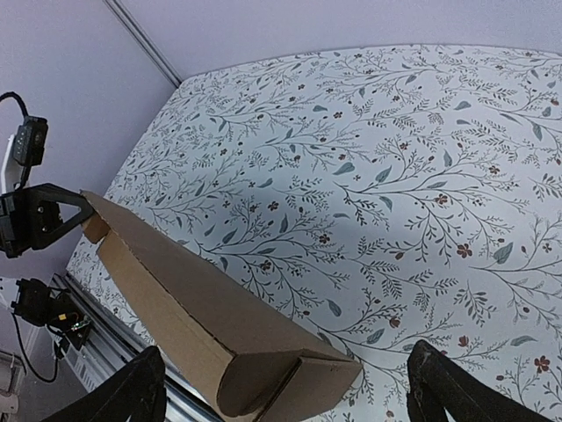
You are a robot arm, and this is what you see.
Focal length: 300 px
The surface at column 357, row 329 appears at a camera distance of 0.312 m.
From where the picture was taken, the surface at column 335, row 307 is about 0.337 m away.
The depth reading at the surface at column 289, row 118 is 0.555 m.
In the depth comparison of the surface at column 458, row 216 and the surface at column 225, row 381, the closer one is the surface at column 225, row 381.
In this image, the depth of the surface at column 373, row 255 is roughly 0.350 m.
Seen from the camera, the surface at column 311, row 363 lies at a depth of 0.161 m.
